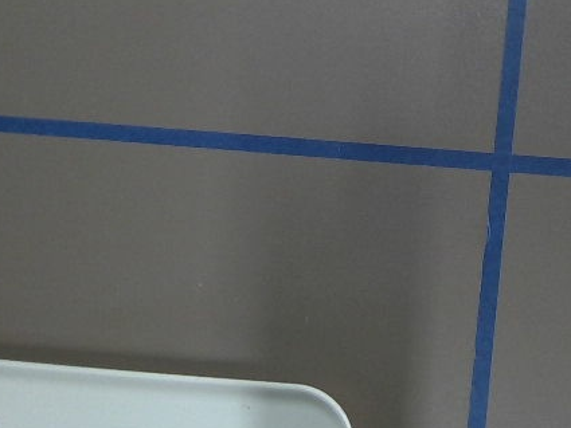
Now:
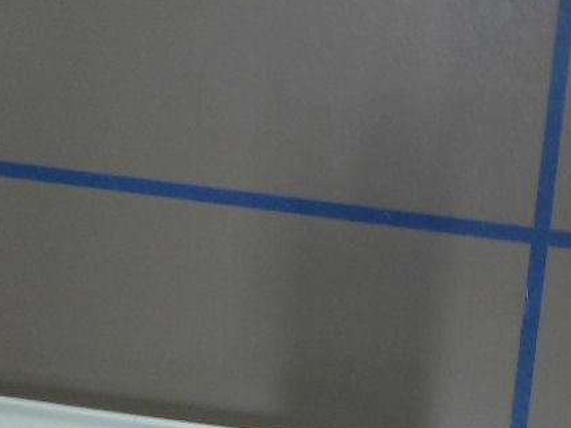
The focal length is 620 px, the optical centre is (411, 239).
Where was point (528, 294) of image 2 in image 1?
[490, 224]
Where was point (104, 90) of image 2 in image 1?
[36, 25]
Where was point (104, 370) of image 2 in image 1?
[47, 321]
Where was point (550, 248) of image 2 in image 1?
[511, 174]
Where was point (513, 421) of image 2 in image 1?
[478, 358]
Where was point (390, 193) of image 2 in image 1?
[342, 123]
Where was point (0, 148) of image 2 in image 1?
out of view
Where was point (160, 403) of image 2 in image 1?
[108, 352]
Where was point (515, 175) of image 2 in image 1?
[473, 98]
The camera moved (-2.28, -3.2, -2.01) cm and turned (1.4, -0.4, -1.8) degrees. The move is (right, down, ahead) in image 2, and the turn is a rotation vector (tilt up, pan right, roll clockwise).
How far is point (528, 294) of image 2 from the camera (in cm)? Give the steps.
In image 1: (490, 224)
Lens distortion: small
With the camera's turn undone = (490, 224) rotated by (-1.4, 0.4, 1.8) degrees = (495, 242)
Disparity in y = 242 - 294 = -52 px
Pixels from centre = 242 - 239 = 3 px
Depth = (focal length × move down - pixels from centre × move ahead) / disparity = (620 × (-3.2) - 3 × (-2.01)) / (-52) = (-1984 - (-6.03)) / (-52) = -1977.97 / (-52) = 38.0 cm
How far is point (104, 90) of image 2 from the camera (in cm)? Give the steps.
In image 1: (36, 25)
Lens distortion: small
With the camera's turn undone = (36, 25) rotated by (-1.4, 0.4, 1.8) degrees = (52, 31)
Disparity in y = 31 - 90 = -59 px
Pixels from centre = 31 - 239 = -208 px
Depth = (focal length × move down - pixels from centre × move ahead) / disparity = (620 × (-3.2) - (-208) × (-2.01)) / (-59) = (-1984 - 418.08) / (-59) = -2402.08 / (-59) = 40.7 cm
